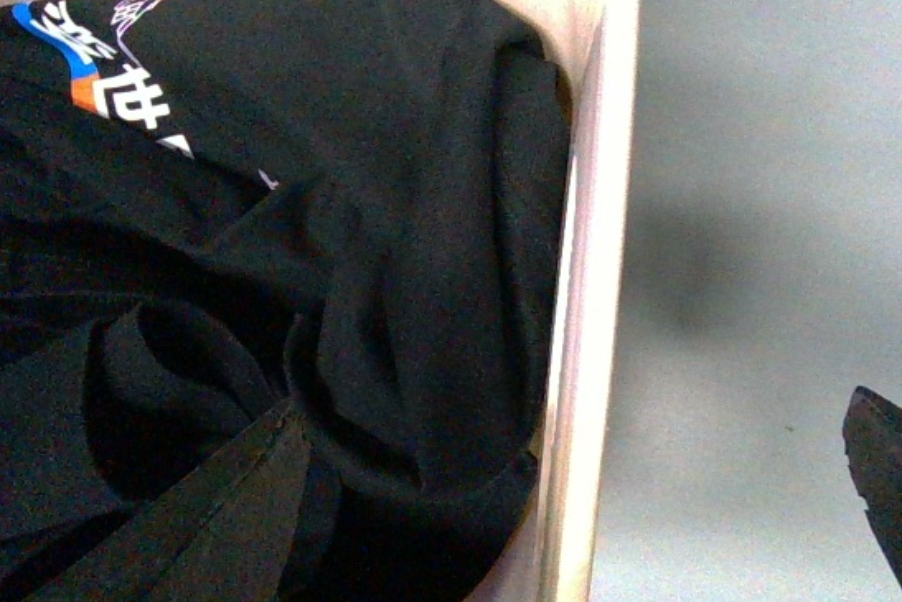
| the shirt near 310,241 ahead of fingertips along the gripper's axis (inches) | 5.5 |
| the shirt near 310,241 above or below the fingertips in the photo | above |
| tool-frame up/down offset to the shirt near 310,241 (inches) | down by 1.8 |
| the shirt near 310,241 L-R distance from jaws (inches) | left by 3.2 |
